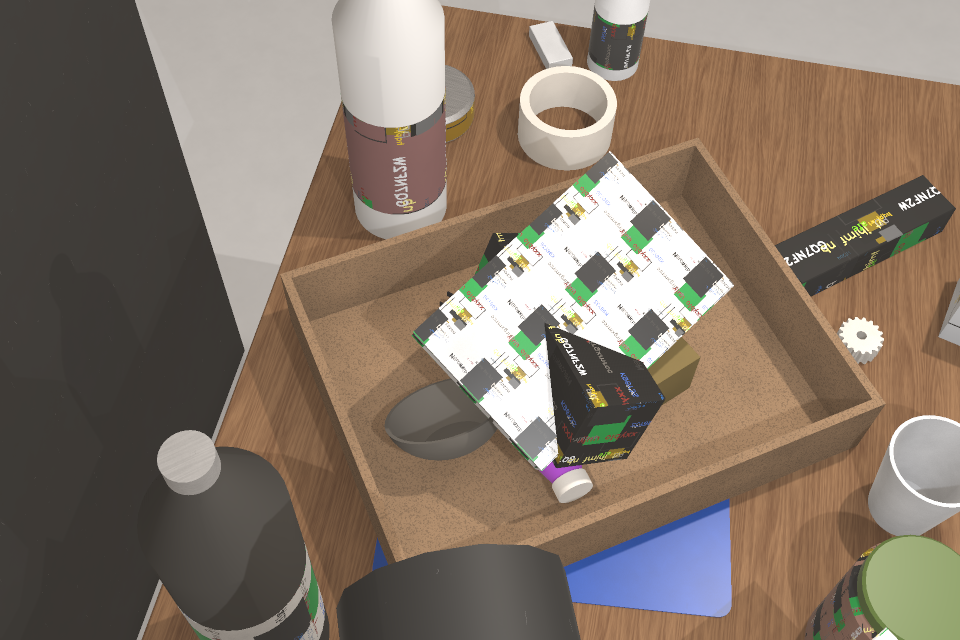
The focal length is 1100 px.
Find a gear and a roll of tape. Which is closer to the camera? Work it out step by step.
Gear: at (861, 339), depth ≈ 97.8 cm
Roll of tape: at (572, 95), depth ≈ 111.7 cm
Comparison: 97.8 < 111.7
Closer to the camera: gear
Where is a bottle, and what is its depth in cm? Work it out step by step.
Location: (229, 544)
Endpoints: (153, 567), (297, 521)
Apparent span = √((297 - 153)² + (567 - 521)²) = 151 px
Physical span ≈ 8.3 cm
Depth = focal length × physical span / apparent span = 1100 × 8.3 / 151 = 60.5 cm
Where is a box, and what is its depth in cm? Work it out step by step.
Location: (866, 235)
Endpoints: (856, 207), (881, 261)
Apparent span = √((881 - 856)² + (261 - 207)²) = 60 px
Physical span ≈ 5.5 cm
Depth = focal length × physical span / apparent span = 1100 × 5.5 / 60 = 100.8 cm
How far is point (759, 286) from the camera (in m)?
0.98
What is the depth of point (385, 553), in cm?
85.3
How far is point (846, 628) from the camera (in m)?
0.75
